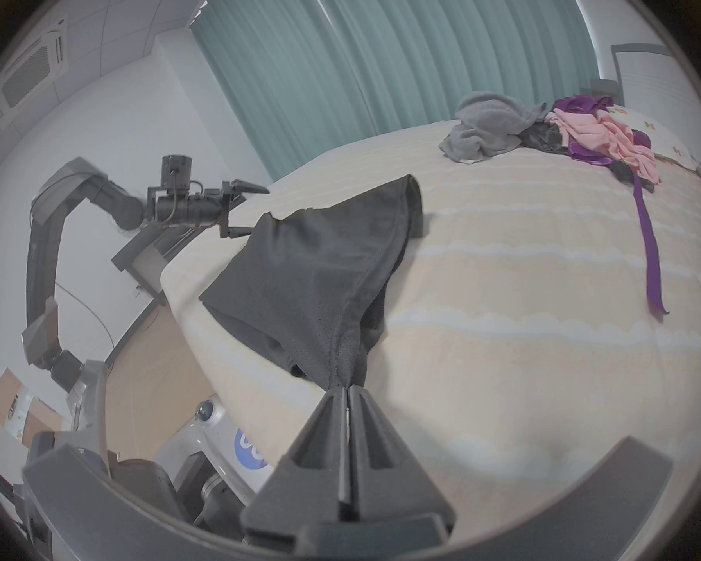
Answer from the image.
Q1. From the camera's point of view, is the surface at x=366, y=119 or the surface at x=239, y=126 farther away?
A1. surface at x=239, y=126

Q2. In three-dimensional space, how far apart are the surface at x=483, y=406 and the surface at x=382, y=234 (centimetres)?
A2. 15.8

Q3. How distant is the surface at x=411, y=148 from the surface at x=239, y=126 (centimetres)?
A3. 255.0

